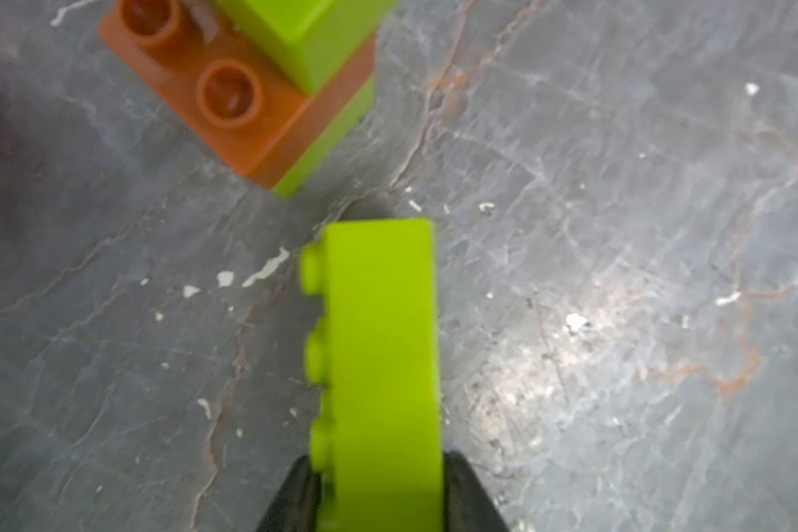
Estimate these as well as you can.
Say whether I should move up or down, in my camera's view, to point at the lime brick at pixel x=378, y=383. Tell me briefly.
Up from the camera's view.

